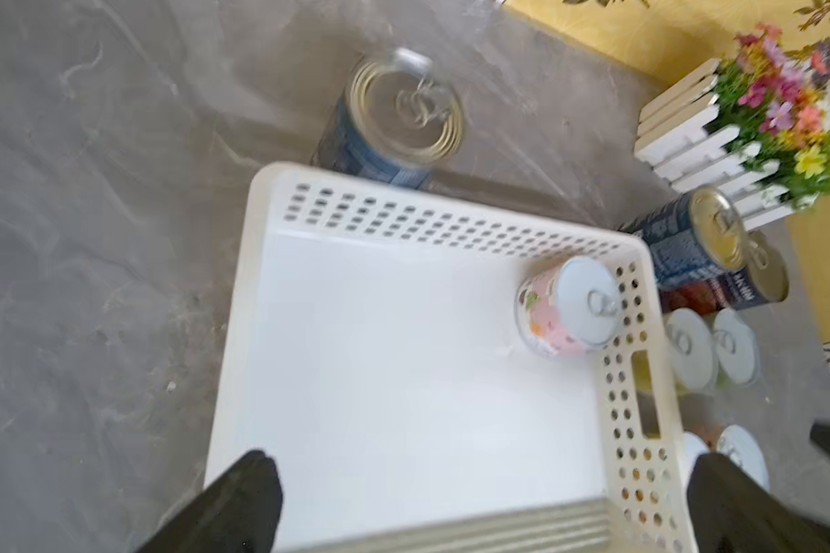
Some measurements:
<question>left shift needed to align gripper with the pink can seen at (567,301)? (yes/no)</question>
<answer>No.</answer>
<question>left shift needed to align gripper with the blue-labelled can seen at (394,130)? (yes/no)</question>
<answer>Yes.</answer>
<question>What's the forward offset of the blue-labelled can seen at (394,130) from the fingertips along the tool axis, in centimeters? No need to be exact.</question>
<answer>About 23cm.</answer>
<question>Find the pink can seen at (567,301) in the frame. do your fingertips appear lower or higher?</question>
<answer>In the frame, the fingertips appear lower than the pink can seen at (567,301).</answer>
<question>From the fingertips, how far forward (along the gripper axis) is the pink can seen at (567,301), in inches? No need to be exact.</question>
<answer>The pink can seen at (567,301) is 10in ahead.</answer>
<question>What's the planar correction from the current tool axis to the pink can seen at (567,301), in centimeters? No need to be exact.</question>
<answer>You'd move 8cm right and 15cm down.</answer>
